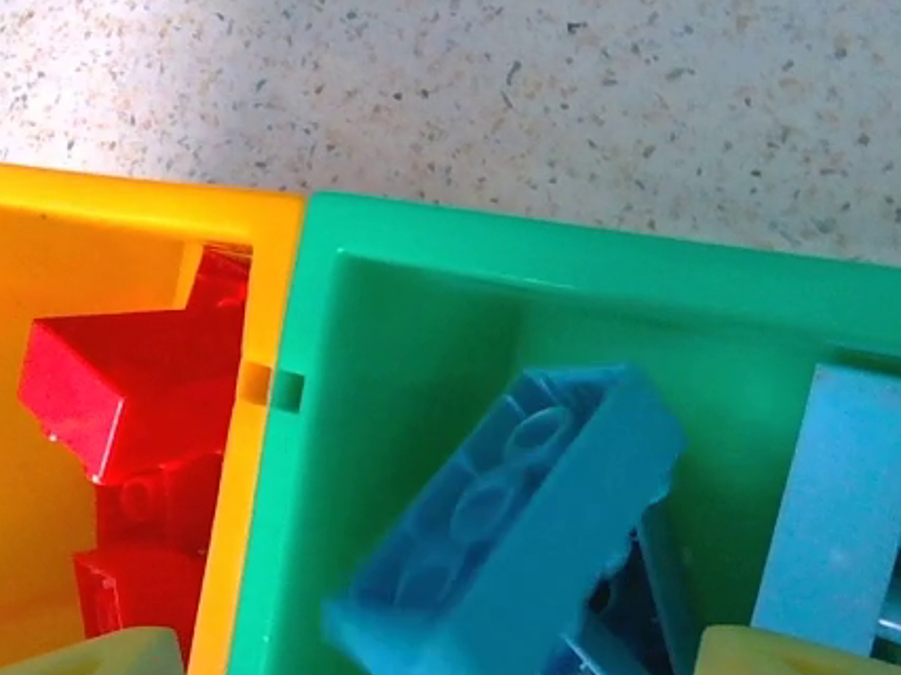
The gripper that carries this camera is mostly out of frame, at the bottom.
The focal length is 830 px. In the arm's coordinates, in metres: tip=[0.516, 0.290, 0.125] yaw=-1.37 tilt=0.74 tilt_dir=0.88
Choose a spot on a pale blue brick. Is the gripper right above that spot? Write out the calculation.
Pale blue brick: pixel (853, 500)
Going straight down, the gripper lands at: (621, 575)
Gap right in the picture: about 0.039 m
Gap up in the picture: about 0.015 m
Picture right, in the arm's axes = (cos(yaw), sin(yaw)) = (cos(-1.37), sin(-1.37)) = (0.199, -0.980)
Picture up, in the arm's axes = (-sin(yaw), cos(yaw)) = (0.980, 0.199)
Move = gap right * picture right + gap up * picture up = 0.039 * (0.199, -0.980) + 0.015 * (0.980, 0.199) = (0.022, -0.035) m
Goal = tip + move = (0.516, 0.290) + (0.022, -0.035) = (0.538, 0.255) m
Length of the move = sqrt(0.022^2 + (-0.035)^2) = 0.041 m
Lined up (within 0.02 m)? 0.041 >= 0.02, so no
